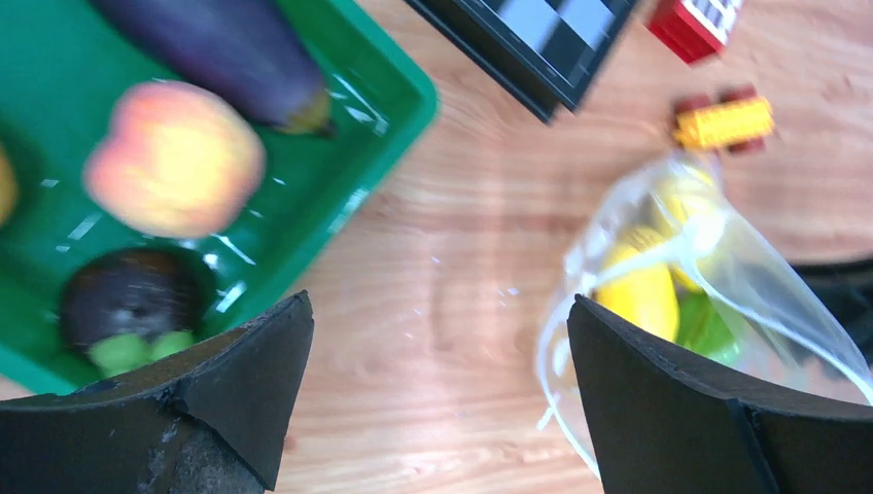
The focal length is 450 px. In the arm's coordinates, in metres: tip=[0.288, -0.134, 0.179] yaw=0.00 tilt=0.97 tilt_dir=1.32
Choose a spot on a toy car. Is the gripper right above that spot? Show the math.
Toy car: at (721, 121)
Spot straight below the gripper: (356, 282)
Gap right in the image ≈ 0.315 m
Gap up in the image ≈ 0.145 m
Image right, in the arm's axes = (cos(yaw), sin(yaw)) = (cos(0.00), sin(0.00)) = (1.000, 0.000)
Image up, in the arm's axes = (-sin(yaw), cos(yaw)) = (0.000, 1.000)
Move = gap right × image right + gap up × image up = 0.315 × (1.000, 0.000) + 0.145 × (0.000, 1.000) = (0.315, 0.145) m
New position = tip + move = (0.288, -0.134) + (0.315, 0.145) = (0.603, 0.011) m
Length of the move = √(0.315² + 0.145²) = 0.347 m
Lined up (within 0.02 m)? 0.347 ≥ 0.02, so no
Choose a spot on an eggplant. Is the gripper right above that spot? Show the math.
Eggplant: at (216, 51)
Spot straight below the gripper: (356, 282)
Gap right in the image ≈ -0.083 m
Gap up in the image ≈ 0.115 m
Image right, in the arm's axes = (cos(yaw), sin(yaw)) = (cos(0.00), sin(0.00)) = (1.000, 0.000)
Image up, in the arm's axes = (-sin(yaw), cos(yaw)) = (0.000, 1.000)
Move = gap right × image right + gap up × image up = -0.083 × (1.000, 0.000) + 0.115 × (0.000, 1.000) = (-0.083, 0.115) m
New position = tip + move = (0.288, -0.134) + (-0.083, 0.115) = (0.205, -0.019) m
Length of the move = √((-0.083)² + 0.115²) = 0.142 m
Lined up (within 0.02 m)? 0.142 ≥ 0.02, so no
